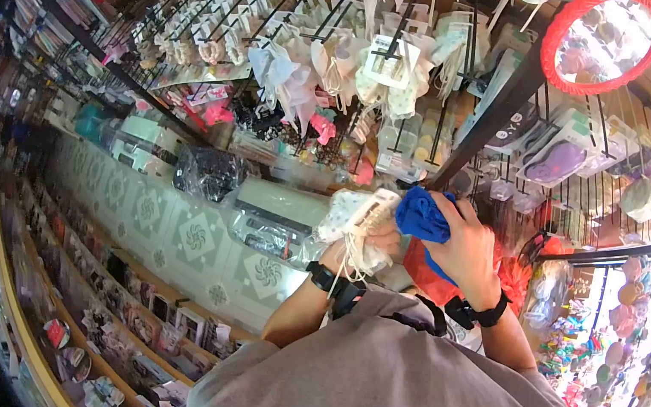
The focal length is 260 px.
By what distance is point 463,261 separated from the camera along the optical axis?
0.325 meters

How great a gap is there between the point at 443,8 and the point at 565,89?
0.331m

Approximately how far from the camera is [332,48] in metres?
0.397

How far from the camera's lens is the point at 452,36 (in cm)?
36.3

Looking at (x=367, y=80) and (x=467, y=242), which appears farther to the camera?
(x=367, y=80)

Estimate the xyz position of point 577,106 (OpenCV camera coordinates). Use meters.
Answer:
(0.447, -0.173, 0.283)

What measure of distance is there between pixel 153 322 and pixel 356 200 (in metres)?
1.216

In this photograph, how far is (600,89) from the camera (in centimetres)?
16.5

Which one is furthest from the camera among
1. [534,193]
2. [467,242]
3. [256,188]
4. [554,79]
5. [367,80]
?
[256,188]

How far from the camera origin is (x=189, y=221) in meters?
1.574

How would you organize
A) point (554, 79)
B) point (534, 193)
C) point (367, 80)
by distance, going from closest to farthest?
point (554, 79), point (367, 80), point (534, 193)

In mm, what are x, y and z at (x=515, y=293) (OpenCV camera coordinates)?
(942, 483, 1027)

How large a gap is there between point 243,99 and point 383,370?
2.560ft

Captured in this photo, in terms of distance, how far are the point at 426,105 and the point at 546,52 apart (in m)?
0.560

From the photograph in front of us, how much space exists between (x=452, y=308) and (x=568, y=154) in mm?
383

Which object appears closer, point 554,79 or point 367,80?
point 554,79

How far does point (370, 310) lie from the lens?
1.592 ft

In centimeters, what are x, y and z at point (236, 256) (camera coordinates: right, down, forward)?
(-53.7, 31.4, 148.2)

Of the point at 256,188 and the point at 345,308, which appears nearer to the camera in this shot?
the point at 345,308

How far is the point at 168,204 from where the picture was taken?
1.595 m

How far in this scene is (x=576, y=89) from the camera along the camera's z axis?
185 mm

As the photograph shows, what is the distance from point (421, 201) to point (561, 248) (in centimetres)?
117.6

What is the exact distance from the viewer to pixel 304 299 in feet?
1.374
